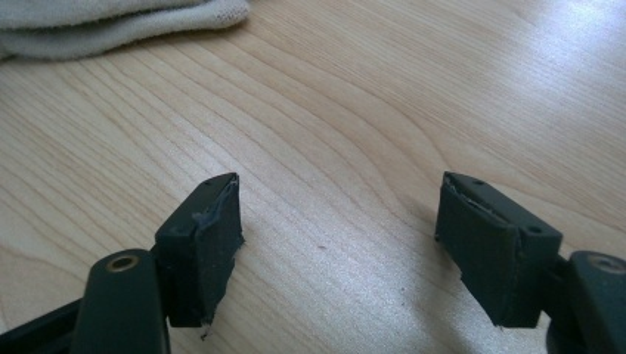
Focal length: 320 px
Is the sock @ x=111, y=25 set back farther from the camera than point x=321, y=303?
Yep
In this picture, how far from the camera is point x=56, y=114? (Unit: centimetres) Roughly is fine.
13 cm
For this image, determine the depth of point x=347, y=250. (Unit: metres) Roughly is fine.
0.11 m
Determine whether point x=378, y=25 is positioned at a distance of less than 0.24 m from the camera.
Yep
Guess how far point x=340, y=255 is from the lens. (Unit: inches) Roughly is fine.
4 in
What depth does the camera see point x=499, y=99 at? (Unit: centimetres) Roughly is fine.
14 cm
